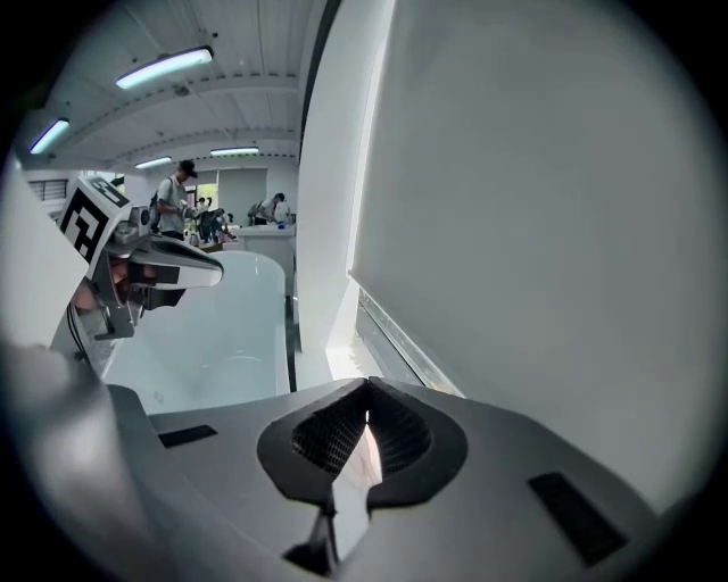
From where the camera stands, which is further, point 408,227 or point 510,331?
point 408,227

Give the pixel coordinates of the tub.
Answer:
(217,331)

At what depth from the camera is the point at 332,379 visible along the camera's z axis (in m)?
0.53

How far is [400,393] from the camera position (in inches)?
3.28

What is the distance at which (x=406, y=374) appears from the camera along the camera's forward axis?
519mm

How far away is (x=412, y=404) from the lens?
0.240 ft

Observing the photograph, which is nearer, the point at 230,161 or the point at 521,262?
the point at 521,262

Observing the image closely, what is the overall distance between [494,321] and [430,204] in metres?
0.17

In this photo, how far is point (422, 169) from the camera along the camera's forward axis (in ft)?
0.74

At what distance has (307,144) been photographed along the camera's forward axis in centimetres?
37.4

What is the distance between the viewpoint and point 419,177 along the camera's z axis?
9.30 inches

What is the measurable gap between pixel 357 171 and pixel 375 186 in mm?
139

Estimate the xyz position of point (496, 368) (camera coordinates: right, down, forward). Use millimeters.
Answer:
(128, 76, 136)

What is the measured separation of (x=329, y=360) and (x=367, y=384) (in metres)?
0.56

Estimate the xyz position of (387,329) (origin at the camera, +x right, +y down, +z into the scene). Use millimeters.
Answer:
(97, 167, 749)

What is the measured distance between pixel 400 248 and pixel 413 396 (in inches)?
10.01

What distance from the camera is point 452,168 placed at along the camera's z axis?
0.18 meters

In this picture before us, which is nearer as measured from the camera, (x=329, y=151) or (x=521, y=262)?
(x=521, y=262)
